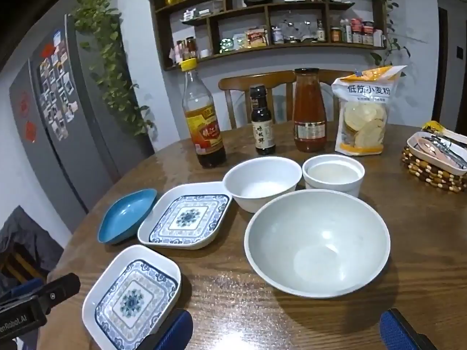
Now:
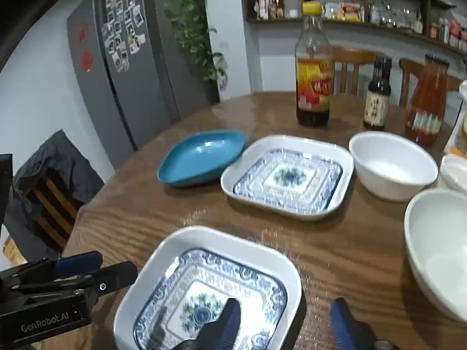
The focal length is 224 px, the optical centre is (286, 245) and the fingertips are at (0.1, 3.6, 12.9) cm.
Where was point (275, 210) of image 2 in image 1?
[174, 247]
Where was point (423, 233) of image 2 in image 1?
[281, 234]
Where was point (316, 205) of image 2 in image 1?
[204, 235]
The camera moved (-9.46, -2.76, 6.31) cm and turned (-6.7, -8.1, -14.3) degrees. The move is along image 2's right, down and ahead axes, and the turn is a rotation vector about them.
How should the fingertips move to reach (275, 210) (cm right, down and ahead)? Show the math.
In image 1: (174, 247)
Lens distortion: too large to triangulate
Estimated depth ~ 23.6 cm
Right of the camera = (x - centre x) * depth / focal length = (275 - 286) * 23.6 / 224 = -1.2 cm
Down from the camera = (y - centre y) * depth / focal length = (210 - 245) * 23.6 / 224 = -3.7 cm
From the fingertips = (right, down, depth) - fingertips = (-1.2, -3.7, 23.6) - (0.1, 3.6, 12.9) = (-1.3, -7.3, 10.7) cm
Between the fingers? no
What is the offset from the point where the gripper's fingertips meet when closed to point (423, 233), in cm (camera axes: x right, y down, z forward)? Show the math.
In image 1: (281, 234)
Lens distortion: too large to triangulate
Estimated depth ~ 18.9 cm
Right of the camera ~ 13.3 cm
Down from the camera ~ -1.2 cm
From the fingertips = (right, down, depth) - fingertips = (13.3, -1.2, 18.9) - (0.1, 3.6, 12.9) = (13.2, -4.8, 6.0) cm
Between the fingers? no
